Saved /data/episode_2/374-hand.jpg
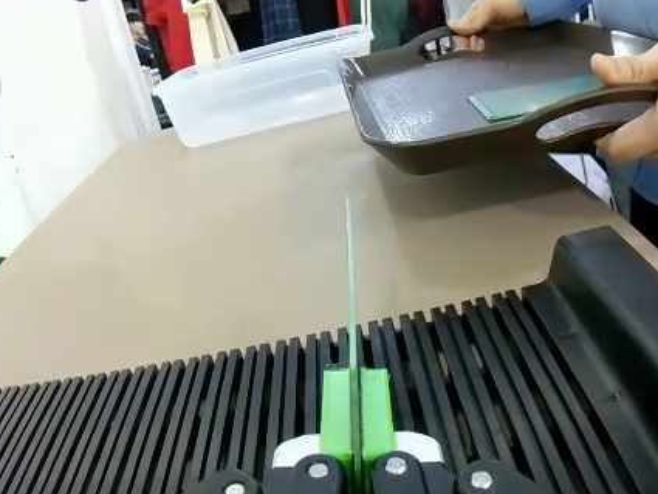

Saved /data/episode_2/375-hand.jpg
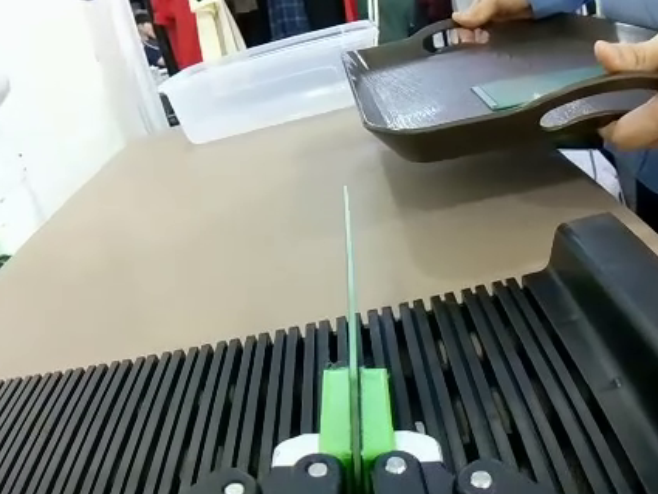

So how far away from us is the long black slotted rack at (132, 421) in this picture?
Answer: 248 millimeters
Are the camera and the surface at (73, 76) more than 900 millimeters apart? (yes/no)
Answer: yes
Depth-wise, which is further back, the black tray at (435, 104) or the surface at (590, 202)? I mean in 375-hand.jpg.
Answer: the black tray at (435, 104)
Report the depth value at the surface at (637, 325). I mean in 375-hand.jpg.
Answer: 186 millimeters
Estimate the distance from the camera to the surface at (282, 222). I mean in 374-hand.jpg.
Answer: 466 millimeters
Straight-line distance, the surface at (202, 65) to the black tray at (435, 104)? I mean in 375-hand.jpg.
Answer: 584 millimeters
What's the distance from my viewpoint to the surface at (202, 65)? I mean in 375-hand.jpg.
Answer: 915 millimeters
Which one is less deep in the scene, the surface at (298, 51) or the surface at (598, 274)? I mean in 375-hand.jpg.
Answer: the surface at (598, 274)
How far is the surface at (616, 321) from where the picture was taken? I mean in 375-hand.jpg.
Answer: 201 millimeters
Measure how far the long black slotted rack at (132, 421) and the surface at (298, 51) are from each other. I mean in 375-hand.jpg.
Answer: 599 millimeters
